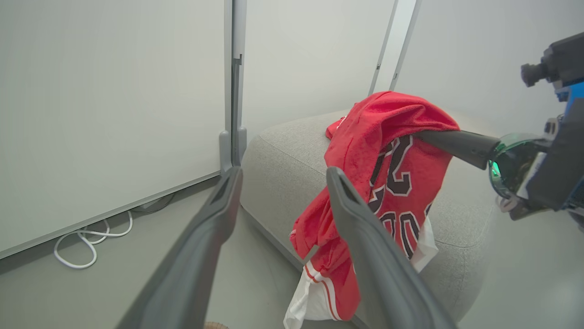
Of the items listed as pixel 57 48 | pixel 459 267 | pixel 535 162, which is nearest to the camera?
pixel 535 162

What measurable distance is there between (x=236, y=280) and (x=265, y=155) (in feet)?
1.111

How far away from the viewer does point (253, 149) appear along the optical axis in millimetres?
583

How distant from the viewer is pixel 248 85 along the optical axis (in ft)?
2.659

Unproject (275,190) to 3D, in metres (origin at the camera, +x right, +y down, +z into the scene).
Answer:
(-0.037, 0.074, 0.518)

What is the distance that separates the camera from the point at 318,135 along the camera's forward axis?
558 millimetres

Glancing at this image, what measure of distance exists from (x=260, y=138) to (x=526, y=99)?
1.370m

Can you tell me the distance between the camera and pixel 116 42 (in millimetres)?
490

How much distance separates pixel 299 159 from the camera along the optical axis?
19.21 inches

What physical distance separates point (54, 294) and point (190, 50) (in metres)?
0.693

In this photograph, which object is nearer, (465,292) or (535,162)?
(535,162)

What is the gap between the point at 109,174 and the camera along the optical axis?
23.17 inches

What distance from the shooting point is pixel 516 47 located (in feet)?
3.348

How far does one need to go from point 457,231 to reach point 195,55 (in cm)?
73.5

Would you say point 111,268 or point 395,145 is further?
point 111,268

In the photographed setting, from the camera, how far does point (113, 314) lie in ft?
1.534

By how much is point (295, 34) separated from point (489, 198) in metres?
0.810

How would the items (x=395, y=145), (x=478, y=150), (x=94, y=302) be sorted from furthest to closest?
(x=94, y=302) → (x=395, y=145) → (x=478, y=150)

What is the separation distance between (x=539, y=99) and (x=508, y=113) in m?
0.131

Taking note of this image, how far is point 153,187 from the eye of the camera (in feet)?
2.293

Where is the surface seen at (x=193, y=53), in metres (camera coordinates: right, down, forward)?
(-0.279, -0.300, 0.624)

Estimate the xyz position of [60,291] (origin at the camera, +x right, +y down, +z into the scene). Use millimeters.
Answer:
(-547, 314, 488)

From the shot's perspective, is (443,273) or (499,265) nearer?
(443,273)
